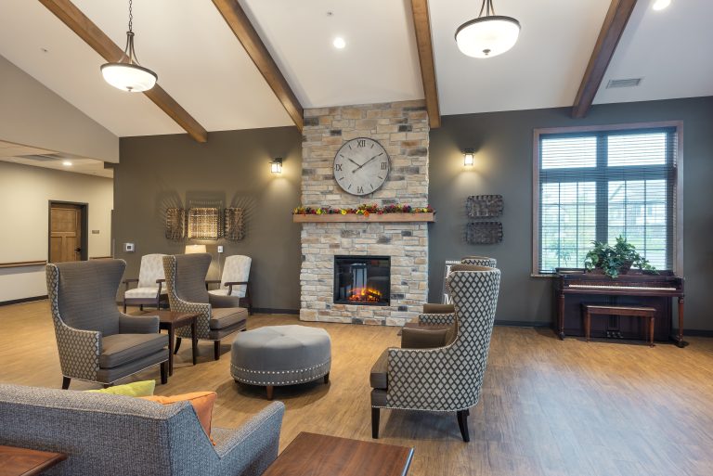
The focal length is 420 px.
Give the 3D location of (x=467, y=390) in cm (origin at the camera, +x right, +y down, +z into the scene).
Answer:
(67, 93, 257)

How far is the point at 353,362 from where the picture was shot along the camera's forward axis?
4.25 meters

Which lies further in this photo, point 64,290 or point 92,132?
point 92,132

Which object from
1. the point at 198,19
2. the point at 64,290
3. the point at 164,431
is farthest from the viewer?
the point at 198,19

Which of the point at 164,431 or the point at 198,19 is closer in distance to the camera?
the point at 164,431

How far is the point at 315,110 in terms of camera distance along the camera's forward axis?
20.4ft

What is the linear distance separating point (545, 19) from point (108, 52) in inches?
196

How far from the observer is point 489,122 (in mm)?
5895

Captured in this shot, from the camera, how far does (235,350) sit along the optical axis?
134 inches

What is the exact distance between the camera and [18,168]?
300 inches

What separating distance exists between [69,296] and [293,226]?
361 centimetres

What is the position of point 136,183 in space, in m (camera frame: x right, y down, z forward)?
(-3.82, -0.95, 7.32)

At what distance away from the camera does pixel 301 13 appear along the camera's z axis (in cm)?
461

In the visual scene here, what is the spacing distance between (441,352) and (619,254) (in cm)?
367

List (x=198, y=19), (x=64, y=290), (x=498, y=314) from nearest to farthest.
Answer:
1. (x=64, y=290)
2. (x=198, y=19)
3. (x=498, y=314)

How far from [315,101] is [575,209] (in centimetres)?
389

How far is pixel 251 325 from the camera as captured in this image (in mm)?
5883

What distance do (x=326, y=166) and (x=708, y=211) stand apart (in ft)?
16.3

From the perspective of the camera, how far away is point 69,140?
648 cm

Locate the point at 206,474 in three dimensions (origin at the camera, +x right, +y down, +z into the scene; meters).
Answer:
(-0.40, 0.63, 1.13)

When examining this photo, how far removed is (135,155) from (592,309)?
7375mm

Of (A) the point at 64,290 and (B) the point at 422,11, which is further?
(B) the point at 422,11

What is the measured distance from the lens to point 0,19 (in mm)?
5020
